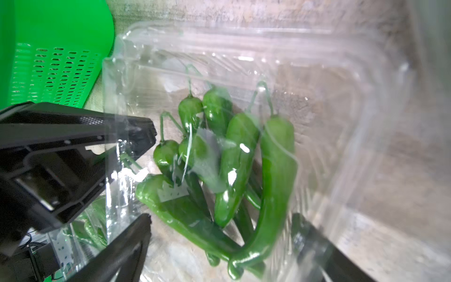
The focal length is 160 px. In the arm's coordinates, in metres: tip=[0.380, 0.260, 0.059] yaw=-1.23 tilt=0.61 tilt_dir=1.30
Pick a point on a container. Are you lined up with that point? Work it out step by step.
Container: at (339, 81)
Where the gripper would land if lowered straight down: (228, 215)
Gap right in the image ≈ 0.056 m
Gap up in the image ≈ 0.081 m
Image right, in the arm's axes = (cos(yaw), sin(yaw)) = (cos(-1.23), sin(-1.23)) = (0.334, -0.942)
Image up, in the arm's axes = (-sin(yaw), cos(yaw)) = (0.942, 0.334)
Move = gap right · image right + gap up · image up = 0.056 · (0.334, -0.942) + 0.081 · (0.942, 0.334) = (0.095, -0.026) m
Target = tip + move = (0.380, 0.260) + (0.095, -0.026) = (0.475, 0.234) m
Length of the move = √(0.095² + (-0.026)²) = 0.098 m
Lined up (within 0.02 m)? 0.098 ≥ 0.02, so no
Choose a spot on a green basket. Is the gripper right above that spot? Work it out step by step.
Green basket: at (57, 48)
Where the gripper would land if lowered straight down: (228, 215)
Gap right in the image ≈ -0.180 m
Gap up in the image ≈ 0.121 m
Image right, in the arm's axes = (cos(yaw), sin(yaw)) = (cos(-1.23), sin(-1.23)) = (0.334, -0.942)
Image up, in the arm's axes = (-sin(yaw), cos(yaw)) = (0.942, 0.334)
Move = gap right · image right + gap up · image up = -0.180 · (0.334, -0.942) + 0.121 · (0.942, 0.334) = (0.054, 0.210) m
Target = tip + move = (0.380, 0.260) + (0.054, 0.210) = (0.434, 0.470) m
Length of the move = √(0.054² + 0.210²) = 0.217 m
Lined up (within 0.02 m)? 0.217 ≥ 0.02, so no
